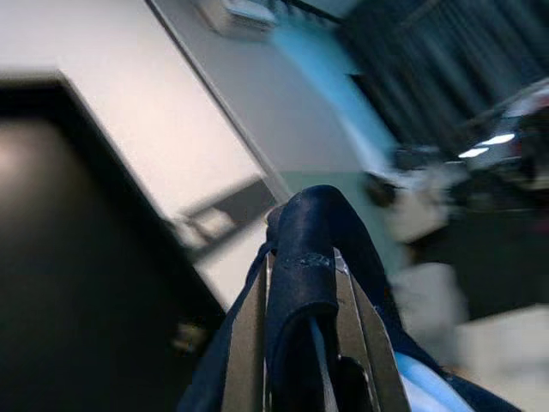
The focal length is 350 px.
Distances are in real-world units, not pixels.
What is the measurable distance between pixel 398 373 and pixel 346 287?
21mm

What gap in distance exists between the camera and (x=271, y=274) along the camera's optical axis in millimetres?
85

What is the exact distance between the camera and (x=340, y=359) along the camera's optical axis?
0.226ft

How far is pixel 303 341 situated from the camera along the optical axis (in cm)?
7.0

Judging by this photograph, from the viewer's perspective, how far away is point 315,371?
69 mm

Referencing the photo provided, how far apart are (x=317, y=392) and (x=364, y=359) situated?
1.1 centimetres

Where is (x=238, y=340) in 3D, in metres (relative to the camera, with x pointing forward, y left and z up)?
(0.071, 0.008, -0.028)

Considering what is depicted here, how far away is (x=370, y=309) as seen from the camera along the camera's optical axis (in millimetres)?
80

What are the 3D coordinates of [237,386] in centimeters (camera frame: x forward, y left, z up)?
(6.4, 0.8, -3.4)

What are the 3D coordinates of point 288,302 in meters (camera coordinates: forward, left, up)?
(0.073, -0.002, -0.021)

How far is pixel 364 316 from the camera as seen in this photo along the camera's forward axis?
0.254 feet

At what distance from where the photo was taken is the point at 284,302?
7.4cm

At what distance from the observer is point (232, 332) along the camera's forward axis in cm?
7.4

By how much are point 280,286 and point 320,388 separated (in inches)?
0.87

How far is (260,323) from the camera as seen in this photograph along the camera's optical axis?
74 mm
